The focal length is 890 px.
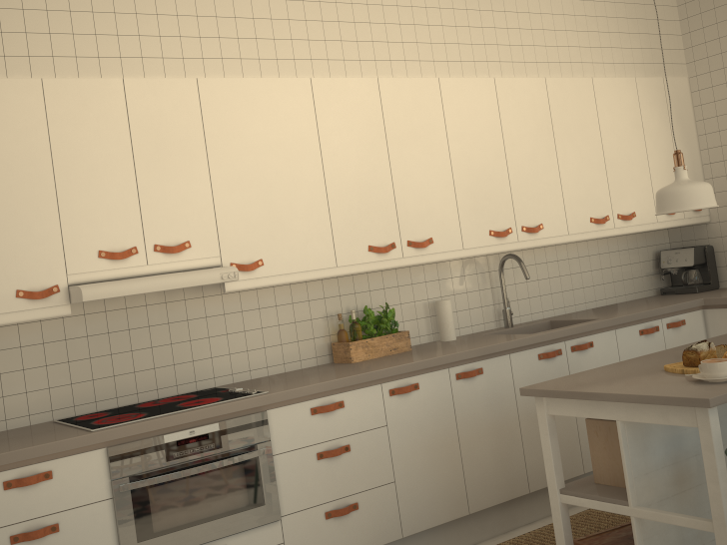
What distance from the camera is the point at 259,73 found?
4040mm

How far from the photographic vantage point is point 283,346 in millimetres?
4385

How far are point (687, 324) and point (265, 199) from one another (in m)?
2.76

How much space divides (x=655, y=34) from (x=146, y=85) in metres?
3.54

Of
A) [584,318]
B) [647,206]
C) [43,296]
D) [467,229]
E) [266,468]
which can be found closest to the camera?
[43,296]

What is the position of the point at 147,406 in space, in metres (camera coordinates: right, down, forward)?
(-0.92, 0.57, 3.72)

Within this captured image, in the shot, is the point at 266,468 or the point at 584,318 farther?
the point at 584,318

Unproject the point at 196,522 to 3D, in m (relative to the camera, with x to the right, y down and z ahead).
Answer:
(-0.65, 0.97, 3.45)

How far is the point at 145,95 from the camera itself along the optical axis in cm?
370

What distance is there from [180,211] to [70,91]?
0.67 meters

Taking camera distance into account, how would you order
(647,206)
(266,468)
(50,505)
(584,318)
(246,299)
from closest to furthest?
(50,505), (266,468), (246,299), (584,318), (647,206)

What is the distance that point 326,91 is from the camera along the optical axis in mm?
4239

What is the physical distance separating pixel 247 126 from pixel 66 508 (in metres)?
1.80

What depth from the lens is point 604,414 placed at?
125 inches

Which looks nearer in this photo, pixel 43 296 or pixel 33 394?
pixel 43 296

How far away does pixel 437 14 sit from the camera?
470 centimetres

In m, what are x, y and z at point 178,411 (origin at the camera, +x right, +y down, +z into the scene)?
(-0.73, 0.55, 3.46)

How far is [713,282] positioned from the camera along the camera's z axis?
19.2 ft

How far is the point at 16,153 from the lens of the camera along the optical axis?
3.37 m

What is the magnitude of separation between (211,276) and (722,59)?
3.81m

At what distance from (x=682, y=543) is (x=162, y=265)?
2253mm

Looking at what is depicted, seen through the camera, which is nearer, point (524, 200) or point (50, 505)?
point (50, 505)

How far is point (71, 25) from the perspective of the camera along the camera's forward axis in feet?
11.6
